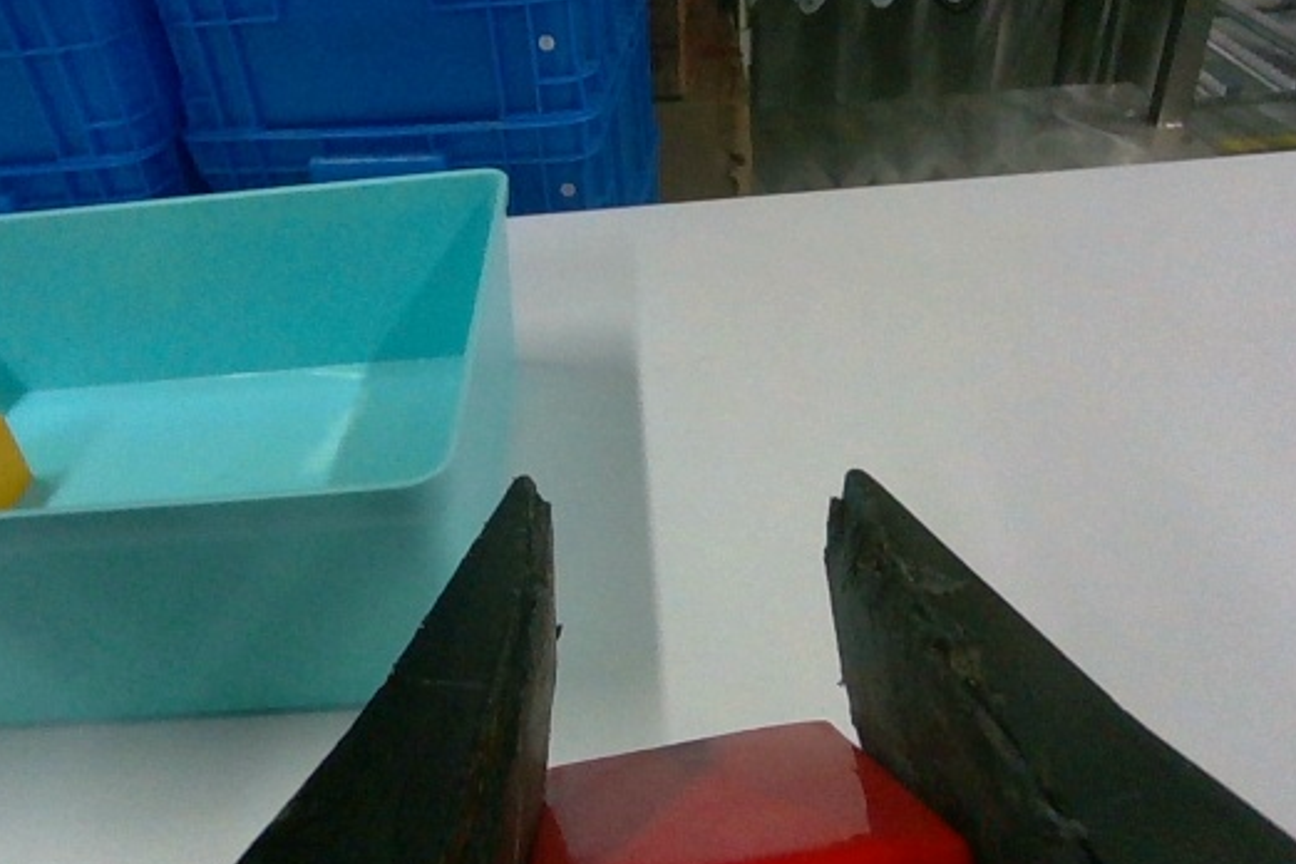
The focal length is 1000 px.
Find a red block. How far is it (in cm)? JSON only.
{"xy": [753, 842], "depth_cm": 6.9}
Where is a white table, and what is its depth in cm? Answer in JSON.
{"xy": [1014, 346], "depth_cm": 49.5}
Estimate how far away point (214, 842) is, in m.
0.304
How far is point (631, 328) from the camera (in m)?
0.534
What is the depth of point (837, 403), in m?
0.467
